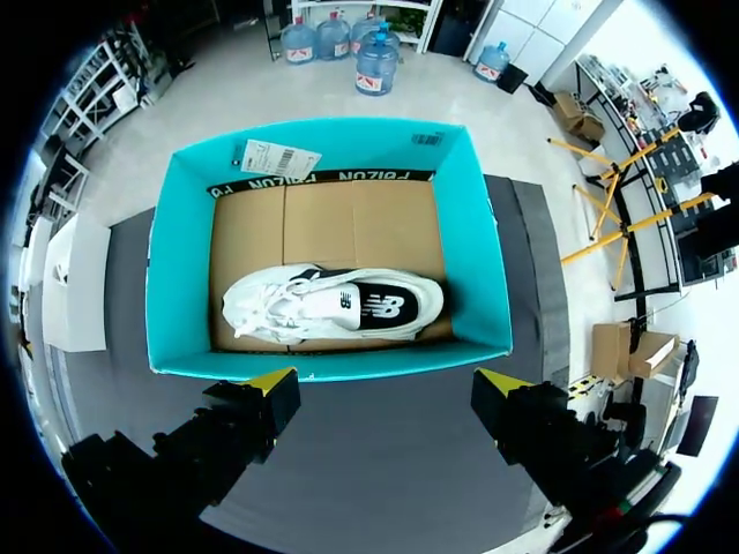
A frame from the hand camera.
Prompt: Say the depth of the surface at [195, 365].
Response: Measured from the camera, the surface at [195, 365] is 0.200 metres away.

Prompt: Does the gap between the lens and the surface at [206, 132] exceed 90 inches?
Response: No.

